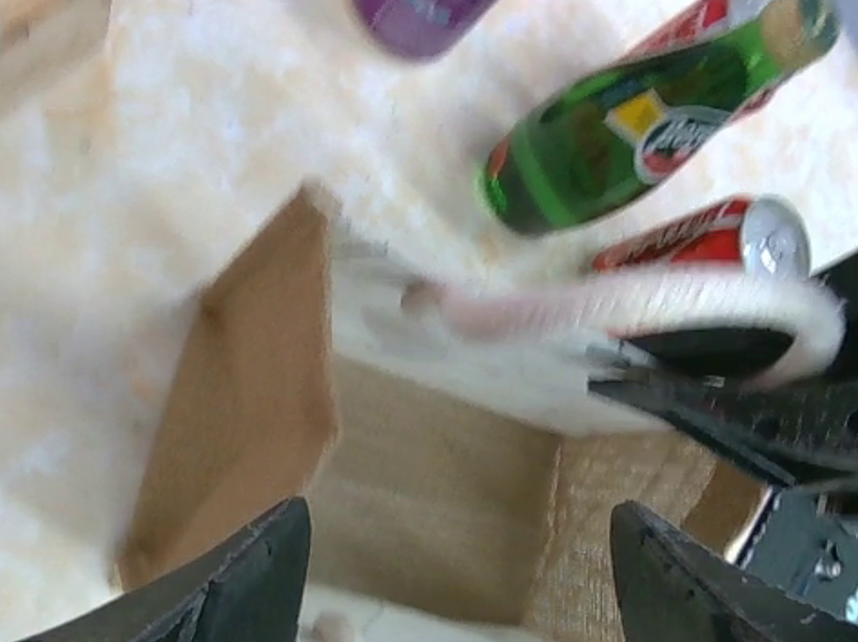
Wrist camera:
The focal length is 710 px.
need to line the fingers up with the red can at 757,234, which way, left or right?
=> Right
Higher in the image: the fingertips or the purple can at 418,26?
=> The purple can at 418,26
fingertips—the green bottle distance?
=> 9.3 in
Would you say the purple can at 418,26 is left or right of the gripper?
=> Left
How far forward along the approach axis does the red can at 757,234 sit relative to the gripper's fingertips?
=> 8.3 in
